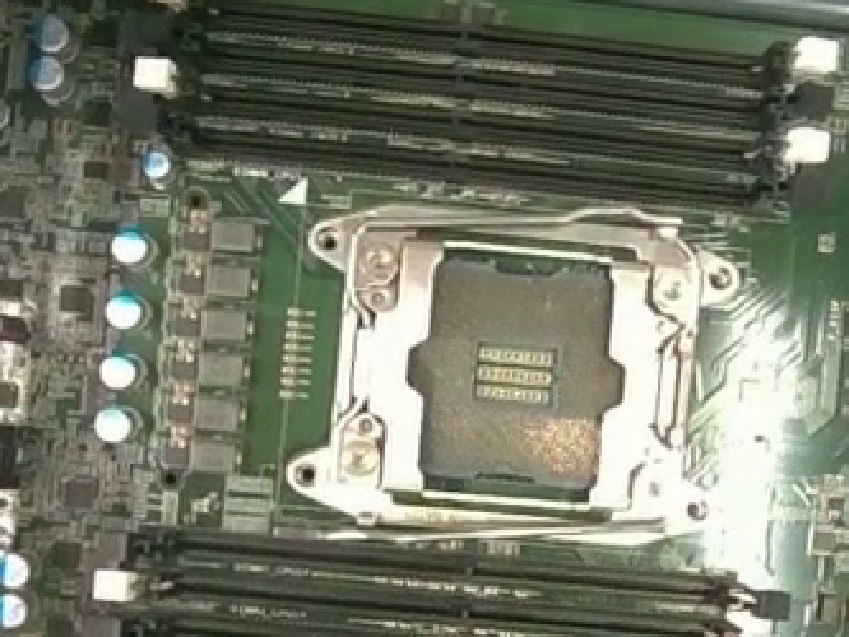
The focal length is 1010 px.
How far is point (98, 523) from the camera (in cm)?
24.1
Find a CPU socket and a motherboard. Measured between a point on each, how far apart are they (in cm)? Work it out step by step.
CPU socket: at (516, 360), depth ≈ 23.9 cm
Motherboard: at (406, 360), depth ≈ 23.5 cm
Gap in the image plane ≈ 2.6 cm
Depth gap = 23.9 - 23.5 = 0.4 cm
Total distance = √(gap in the image plane² + depth gap²) = √(2.6² + 0.4²) = 2.6 cm
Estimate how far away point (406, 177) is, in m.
0.238
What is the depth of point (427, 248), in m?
0.234
